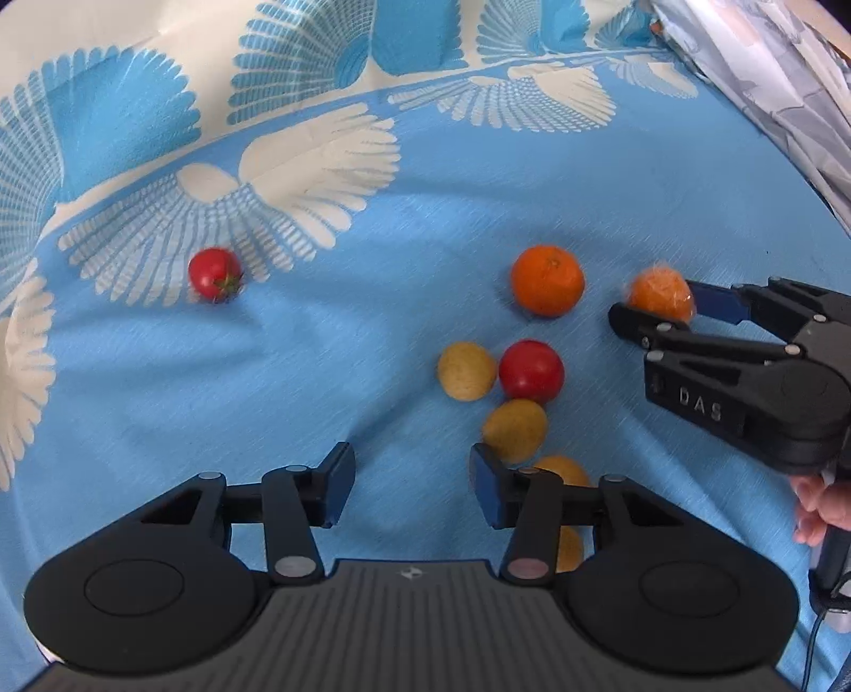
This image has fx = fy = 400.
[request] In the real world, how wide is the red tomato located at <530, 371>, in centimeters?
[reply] approximately 3.1 centimeters
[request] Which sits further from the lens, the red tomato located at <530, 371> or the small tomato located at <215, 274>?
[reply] the small tomato
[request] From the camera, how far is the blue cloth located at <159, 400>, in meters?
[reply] approximately 0.175 meters
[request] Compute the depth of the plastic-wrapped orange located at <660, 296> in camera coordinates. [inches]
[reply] approximately 6.8 inches
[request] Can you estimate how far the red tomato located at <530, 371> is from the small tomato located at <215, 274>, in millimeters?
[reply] approximately 168 millimeters
